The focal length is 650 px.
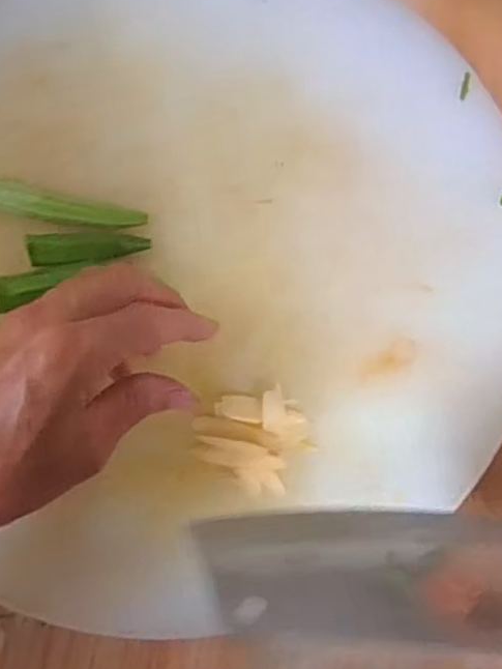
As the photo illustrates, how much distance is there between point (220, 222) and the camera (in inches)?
14.78

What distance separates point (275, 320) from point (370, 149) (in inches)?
4.62

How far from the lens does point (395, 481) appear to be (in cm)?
34.8

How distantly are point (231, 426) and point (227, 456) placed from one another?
16 millimetres

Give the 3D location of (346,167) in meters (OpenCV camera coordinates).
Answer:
(0.054, -0.097, 0.388)

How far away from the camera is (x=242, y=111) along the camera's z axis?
1.284ft

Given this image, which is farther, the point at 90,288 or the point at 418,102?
the point at 418,102

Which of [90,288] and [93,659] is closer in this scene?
[90,288]

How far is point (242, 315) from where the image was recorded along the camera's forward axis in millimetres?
363

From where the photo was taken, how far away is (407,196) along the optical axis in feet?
1.27

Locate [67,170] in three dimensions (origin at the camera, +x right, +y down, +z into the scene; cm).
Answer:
(-10.9, -9.7, 37.7)

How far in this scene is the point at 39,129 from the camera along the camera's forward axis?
1.255 ft

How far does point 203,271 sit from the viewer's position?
36.5cm

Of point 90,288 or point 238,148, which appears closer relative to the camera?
point 90,288

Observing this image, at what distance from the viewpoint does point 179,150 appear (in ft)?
1.26

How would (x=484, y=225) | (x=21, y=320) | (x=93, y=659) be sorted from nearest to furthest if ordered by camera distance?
(x=21, y=320)
(x=93, y=659)
(x=484, y=225)

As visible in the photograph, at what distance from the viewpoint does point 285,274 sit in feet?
1.22

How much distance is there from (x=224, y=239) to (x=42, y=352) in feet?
0.50

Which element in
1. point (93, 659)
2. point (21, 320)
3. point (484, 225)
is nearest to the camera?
point (21, 320)

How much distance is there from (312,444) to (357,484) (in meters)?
0.03

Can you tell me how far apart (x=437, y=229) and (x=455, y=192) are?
0.03m

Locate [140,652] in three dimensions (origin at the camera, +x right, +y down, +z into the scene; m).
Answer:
(-0.061, 0.173, 0.346)

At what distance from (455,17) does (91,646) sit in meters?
0.45
